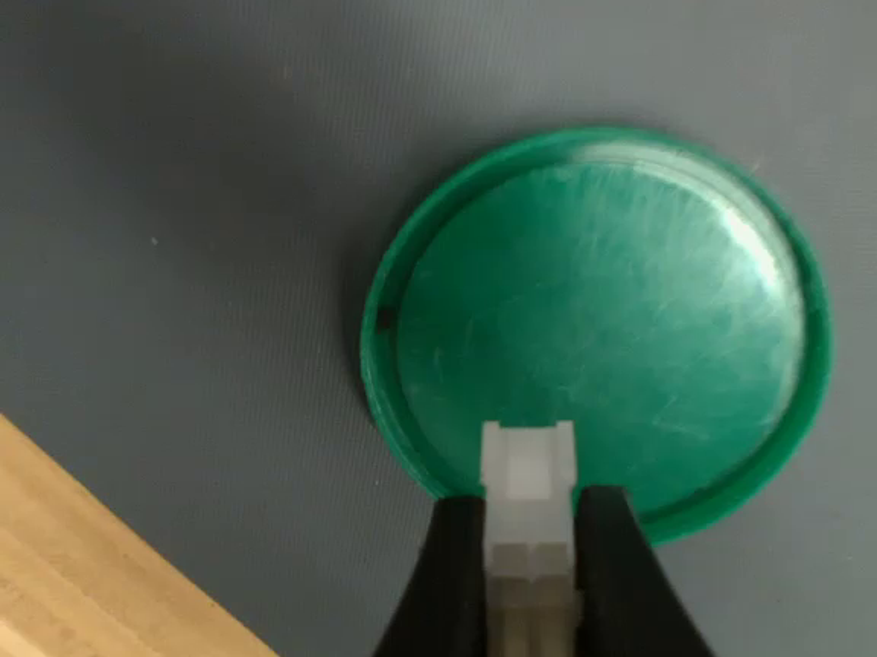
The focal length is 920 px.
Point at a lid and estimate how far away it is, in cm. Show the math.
Pixel: (603, 279)
Opposite edges: (376, 278), (825, 373)
Size in pixels = √((825 - 376)² + (373 - 278)²) = 459 px
True size ≈ 8.3 cm
Distance from the camera = focal length × true size / size in pixels = 920 × 8.3 / 459 = 16.6 cm
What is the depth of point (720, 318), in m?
0.166
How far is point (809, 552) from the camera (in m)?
0.190
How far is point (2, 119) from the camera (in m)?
0.153
